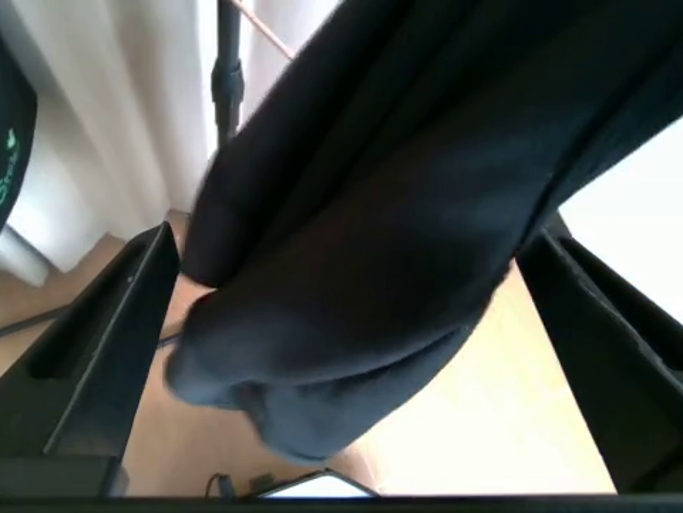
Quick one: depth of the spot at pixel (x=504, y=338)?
About 134.9 cm

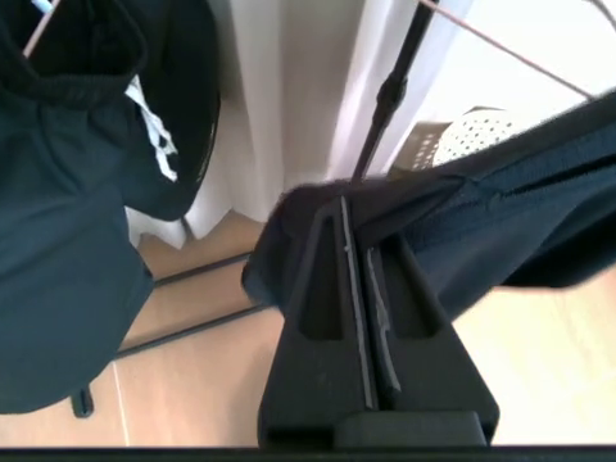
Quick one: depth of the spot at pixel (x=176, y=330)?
About 118.9 cm

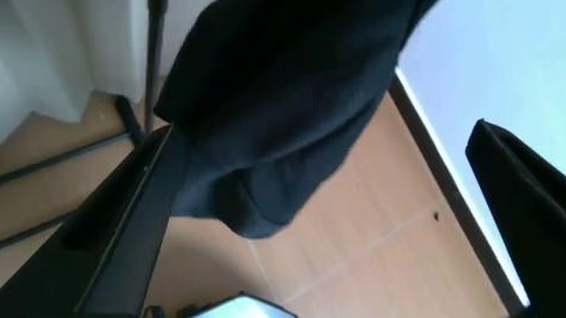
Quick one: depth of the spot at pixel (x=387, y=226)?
About 141.0 cm

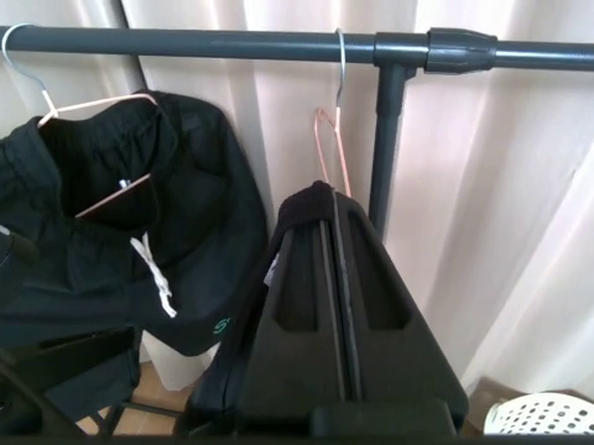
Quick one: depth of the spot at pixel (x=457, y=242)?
About 75.0 cm

